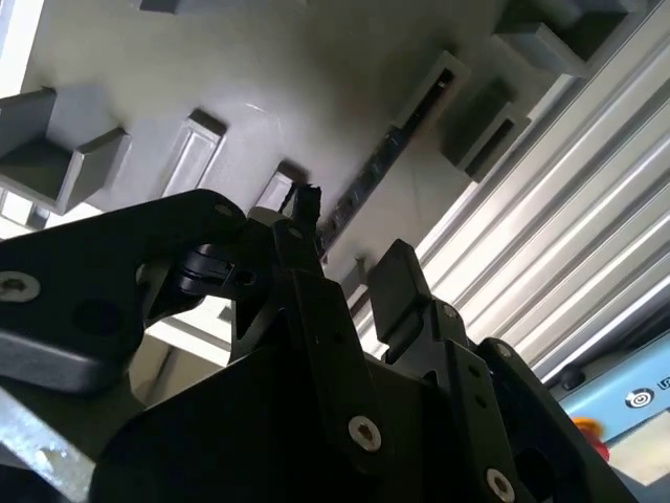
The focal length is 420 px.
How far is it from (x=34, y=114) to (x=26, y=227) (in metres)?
0.079

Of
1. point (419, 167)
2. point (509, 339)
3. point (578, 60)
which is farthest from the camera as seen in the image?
point (509, 339)

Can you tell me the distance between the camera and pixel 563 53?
0.154m

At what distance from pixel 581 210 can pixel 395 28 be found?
5.78 inches

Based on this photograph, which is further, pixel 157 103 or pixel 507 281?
pixel 507 281

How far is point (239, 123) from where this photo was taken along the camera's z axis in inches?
7.77

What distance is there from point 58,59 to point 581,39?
0.225m

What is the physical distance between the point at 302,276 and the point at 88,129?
0.167 metres

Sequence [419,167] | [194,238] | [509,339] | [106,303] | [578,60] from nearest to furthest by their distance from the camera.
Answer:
[106,303] < [194,238] < [578,60] < [419,167] < [509,339]

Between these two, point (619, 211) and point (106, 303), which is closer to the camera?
point (106, 303)

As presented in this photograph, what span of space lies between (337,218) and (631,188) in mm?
166

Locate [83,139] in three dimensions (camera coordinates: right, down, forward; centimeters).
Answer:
(-12.2, -5.4, 20.0)

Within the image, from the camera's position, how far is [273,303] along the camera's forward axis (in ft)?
0.303

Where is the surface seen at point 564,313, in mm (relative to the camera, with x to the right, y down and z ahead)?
(152, 42, 271)

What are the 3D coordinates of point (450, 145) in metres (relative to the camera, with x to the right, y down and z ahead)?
(0.058, -0.053, 0.206)

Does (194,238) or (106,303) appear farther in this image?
(194,238)

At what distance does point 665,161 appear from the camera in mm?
222

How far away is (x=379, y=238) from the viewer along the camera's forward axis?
230 mm

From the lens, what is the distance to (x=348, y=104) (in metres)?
0.195

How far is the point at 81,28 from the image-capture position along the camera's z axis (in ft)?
0.581

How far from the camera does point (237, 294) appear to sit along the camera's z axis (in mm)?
105

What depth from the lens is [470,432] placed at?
0.073m

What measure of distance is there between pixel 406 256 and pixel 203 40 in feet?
0.428
